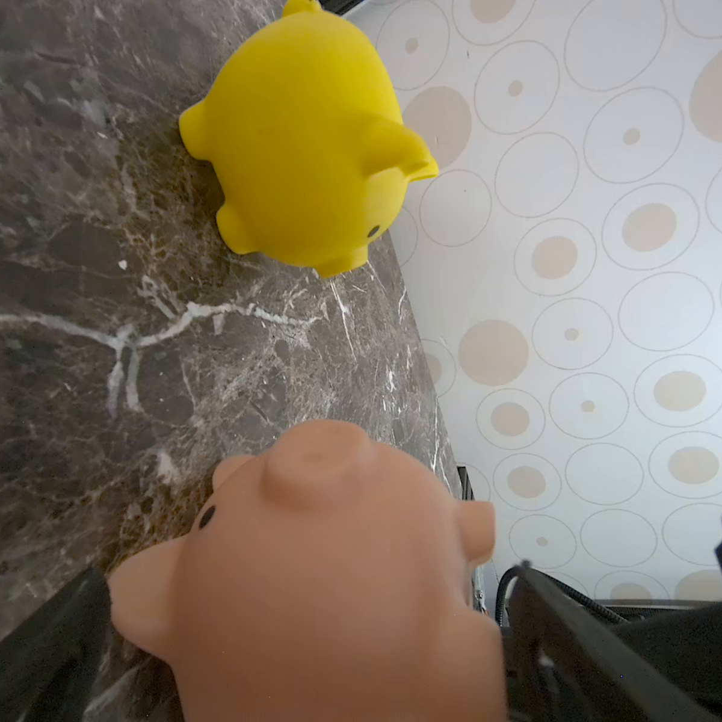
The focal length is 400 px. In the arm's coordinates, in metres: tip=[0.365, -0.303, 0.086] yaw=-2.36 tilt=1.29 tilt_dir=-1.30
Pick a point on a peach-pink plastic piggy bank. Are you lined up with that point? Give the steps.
Peach-pink plastic piggy bank: at (303, 612)
Going straight down, the gripper lands at: (308, 589)
Error right in the picture ≈ -0.001 m
Error up in the picture ≈ -0.004 m
Picture right, in the arm's axes = (cos(yaw), sin(yaw)) = (cos(-2.36), sin(-2.36)) = (-0.710, -0.704)
Picture up, in the arm's axes = (-sin(yaw), cos(yaw)) = (0.704, -0.710)
Move = error right · picture right + error up · picture up = -0.001 · (-0.710, -0.704) + (-0.004) · (0.704, -0.710) = (-0.002, 0.004) m
New position = tip + move = (0.365, -0.303) + (-0.002, 0.004) = (0.363, -0.299) m
Length of the move = √((-0.002)² + 0.004²) = 0.004 m
Lined up (within 0.02 m)? 0.004 < 0.02, so yes
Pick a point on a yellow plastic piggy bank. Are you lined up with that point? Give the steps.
Yellow plastic piggy bank: at (307, 144)
Going straight down, the gripper lands at: (308, 589)
Error right in the picture ≈ 0.004 m
Error up in the picture ≈ 0.168 m
Picture right, in the arm's axes = (cos(yaw), sin(yaw)) = (cos(-2.36), sin(-2.36)) = (-0.710, -0.704)
Picture up, in the arm's axes = (-sin(yaw), cos(yaw)) = (0.704, -0.710)
Move = error right · picture right + error up · picture up = 0.004 · (-0.710, -0.704) + 0.168 · (0.704, -0.710) = (0.115, -0.122) m
New position = tip + move = (0.365, -0.303) + (0.115, -0.122) = (0.480, -0.425) m
Length of the move = √(0.115² + (-0.122)²) = 0.168 m
Lined up (within 0.02 m)? 0.168 ≥ 0.02, so no
